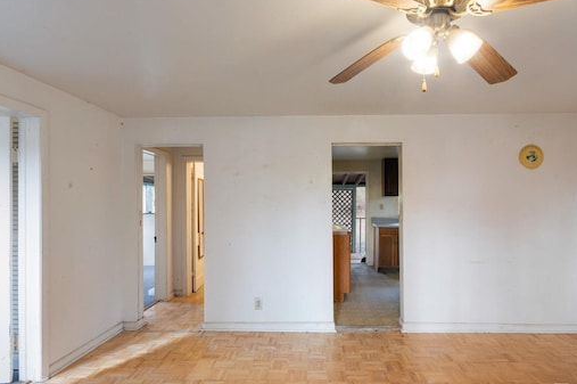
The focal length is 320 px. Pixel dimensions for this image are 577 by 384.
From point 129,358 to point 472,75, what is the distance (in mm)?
3458

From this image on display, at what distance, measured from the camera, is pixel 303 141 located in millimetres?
3239

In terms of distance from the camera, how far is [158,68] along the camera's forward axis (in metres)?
2.17

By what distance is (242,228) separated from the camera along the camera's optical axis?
3.25 m

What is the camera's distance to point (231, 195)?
3278 mm

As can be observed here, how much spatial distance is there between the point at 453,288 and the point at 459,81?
197 cm

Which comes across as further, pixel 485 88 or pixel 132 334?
pixel 132 334

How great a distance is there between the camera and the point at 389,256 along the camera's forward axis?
18.6ft

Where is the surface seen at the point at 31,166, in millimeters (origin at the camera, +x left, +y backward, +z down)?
(1840, -2411, -172)

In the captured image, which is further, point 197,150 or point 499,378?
point 197,150

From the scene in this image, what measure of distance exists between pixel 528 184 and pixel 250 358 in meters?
3.12

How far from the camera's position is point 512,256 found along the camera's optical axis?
3002 millimetres

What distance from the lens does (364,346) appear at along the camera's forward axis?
2.75m

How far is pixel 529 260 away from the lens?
298cm

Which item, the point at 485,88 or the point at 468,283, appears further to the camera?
the point at 468,283

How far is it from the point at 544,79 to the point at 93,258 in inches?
155

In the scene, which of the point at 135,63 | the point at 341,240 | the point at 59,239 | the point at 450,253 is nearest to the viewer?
the point at 135,63

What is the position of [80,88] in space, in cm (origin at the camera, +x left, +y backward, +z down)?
(159, -258, -79)

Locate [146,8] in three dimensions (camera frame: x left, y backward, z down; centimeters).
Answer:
(63, -150, -81)

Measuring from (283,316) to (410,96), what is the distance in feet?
7.79

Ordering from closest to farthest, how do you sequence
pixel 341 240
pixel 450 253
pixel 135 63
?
pixel 135 63 < pixel 450 253 < pixel 341 240

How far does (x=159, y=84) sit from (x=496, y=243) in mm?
3353

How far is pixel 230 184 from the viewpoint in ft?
10.8
